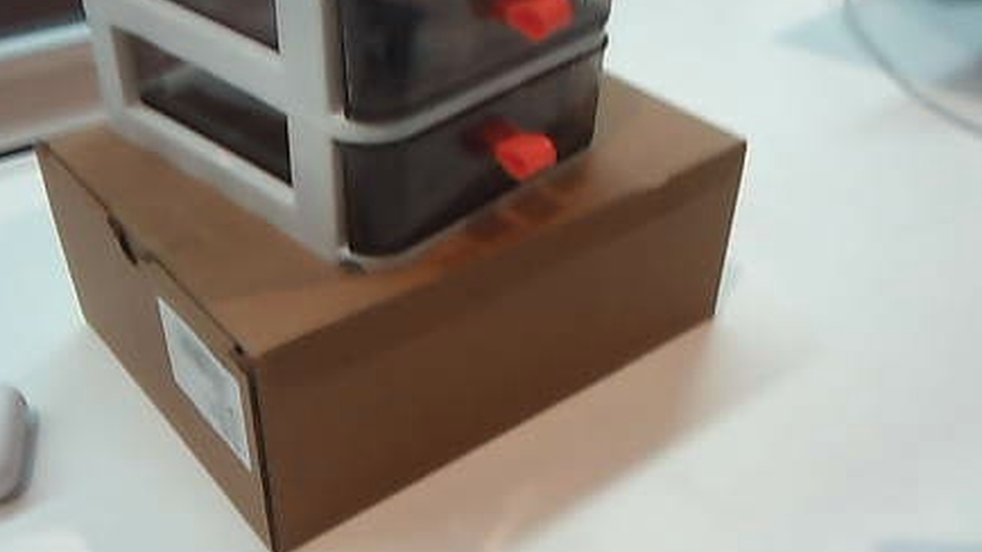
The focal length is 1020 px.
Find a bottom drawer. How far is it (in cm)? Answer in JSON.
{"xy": [406, 188], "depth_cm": 34.2}
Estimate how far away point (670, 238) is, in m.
0.430
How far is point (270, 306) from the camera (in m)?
0.335
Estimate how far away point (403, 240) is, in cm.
35.1
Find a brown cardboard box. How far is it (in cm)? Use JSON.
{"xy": [320, 385], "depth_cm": 33.8}
